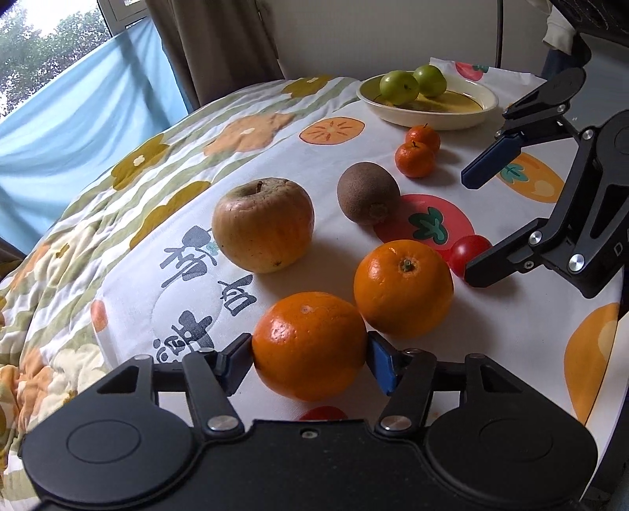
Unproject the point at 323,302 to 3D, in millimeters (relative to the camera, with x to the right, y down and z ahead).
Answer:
(6, 14, 135)

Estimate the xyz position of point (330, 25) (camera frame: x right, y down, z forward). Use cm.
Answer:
(9.3, -107.3, 93.2)

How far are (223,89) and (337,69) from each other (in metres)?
0.598

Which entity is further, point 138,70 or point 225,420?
point 138,70

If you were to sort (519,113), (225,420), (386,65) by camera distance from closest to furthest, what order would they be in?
(225,420) → (519,113) → (386,65)

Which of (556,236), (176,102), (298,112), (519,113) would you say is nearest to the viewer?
(556,236)

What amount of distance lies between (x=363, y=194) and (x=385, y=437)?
182 millimetres

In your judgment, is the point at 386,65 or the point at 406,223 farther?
the point at 386,65

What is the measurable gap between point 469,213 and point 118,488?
268 mm

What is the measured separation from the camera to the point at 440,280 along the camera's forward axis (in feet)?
0.487

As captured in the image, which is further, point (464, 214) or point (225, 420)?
point (464, 214)

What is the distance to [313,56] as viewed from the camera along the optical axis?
114.3 cm

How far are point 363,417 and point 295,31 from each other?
155.3 centimetres

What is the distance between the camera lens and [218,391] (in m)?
0.076

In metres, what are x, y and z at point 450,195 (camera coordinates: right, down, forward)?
(0.127, -0.069, 0.236)

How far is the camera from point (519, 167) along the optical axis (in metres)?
0.244

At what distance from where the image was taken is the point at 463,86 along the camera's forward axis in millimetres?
347

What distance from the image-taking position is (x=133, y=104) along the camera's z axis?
3.655ft

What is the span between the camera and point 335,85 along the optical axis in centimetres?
90.0

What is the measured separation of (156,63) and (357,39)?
1.006m

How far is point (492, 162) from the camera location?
0.168 meters

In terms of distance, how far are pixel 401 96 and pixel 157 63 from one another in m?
1.444

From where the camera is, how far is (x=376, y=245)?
8.67 inches
